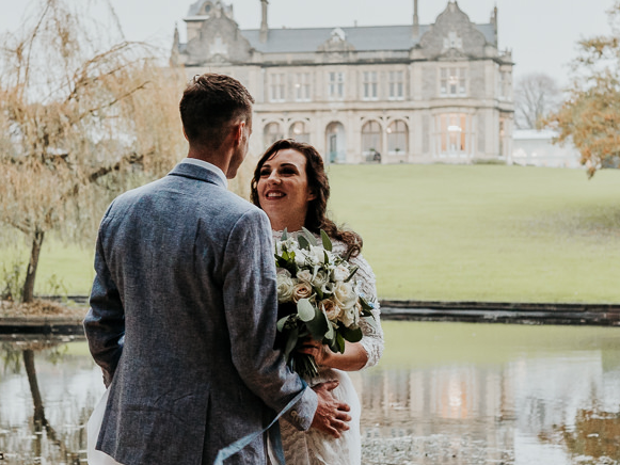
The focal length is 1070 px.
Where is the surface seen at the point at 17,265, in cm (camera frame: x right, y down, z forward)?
(-517, 58, 1863)

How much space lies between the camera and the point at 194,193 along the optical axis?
268cm

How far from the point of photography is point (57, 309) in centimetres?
1777

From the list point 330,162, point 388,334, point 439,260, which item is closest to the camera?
point 388,334

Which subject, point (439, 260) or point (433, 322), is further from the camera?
point (439, 260)

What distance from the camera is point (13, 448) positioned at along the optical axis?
7.81 metres

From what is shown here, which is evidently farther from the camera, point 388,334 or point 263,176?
point 388,334

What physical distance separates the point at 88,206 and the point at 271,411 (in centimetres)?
1446

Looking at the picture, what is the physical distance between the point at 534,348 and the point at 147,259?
491 inches

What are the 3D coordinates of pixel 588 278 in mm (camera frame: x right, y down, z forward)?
(6262, 1052, 24378)

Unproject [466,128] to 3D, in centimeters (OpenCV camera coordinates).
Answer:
(991, -659, 6841)

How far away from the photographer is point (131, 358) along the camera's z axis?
2721 mm

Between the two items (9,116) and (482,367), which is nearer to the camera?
(482,367)

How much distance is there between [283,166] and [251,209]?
65cm

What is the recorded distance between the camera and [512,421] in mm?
9046

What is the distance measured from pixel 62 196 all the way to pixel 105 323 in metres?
14.2

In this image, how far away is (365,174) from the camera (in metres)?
50.1

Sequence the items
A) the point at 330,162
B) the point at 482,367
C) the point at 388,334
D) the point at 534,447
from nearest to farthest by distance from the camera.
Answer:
1. the point at 534,447
2. the point at 482,367
3. the point at 388,334
4. the point at 330,162

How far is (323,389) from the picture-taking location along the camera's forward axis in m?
2.94

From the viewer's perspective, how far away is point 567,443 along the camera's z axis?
26.7 ft

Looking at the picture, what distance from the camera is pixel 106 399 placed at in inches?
114

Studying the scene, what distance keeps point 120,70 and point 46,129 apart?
150 centimetres

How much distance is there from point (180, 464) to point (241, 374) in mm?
267
